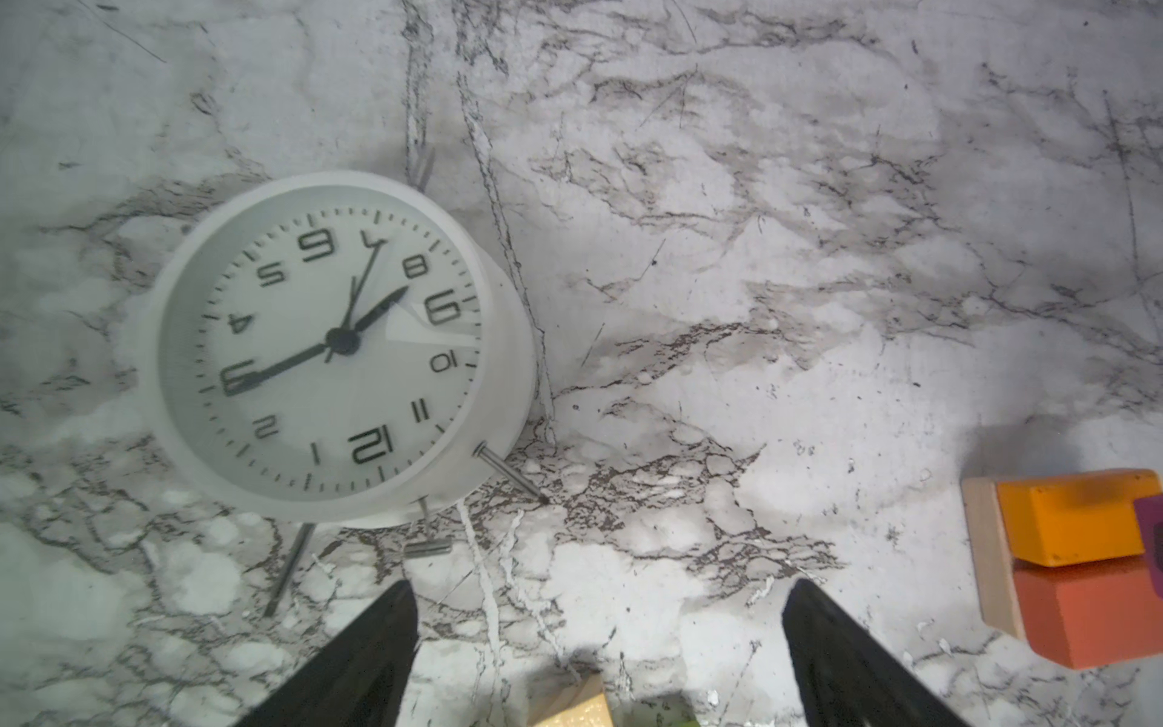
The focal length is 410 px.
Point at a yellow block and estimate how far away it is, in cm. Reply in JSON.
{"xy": [1068, 516], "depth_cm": 15.9}
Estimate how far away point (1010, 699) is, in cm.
17.5
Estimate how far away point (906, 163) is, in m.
0.21
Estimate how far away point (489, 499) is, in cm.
16.8
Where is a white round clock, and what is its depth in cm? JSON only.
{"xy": [337, 339], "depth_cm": 12.6}
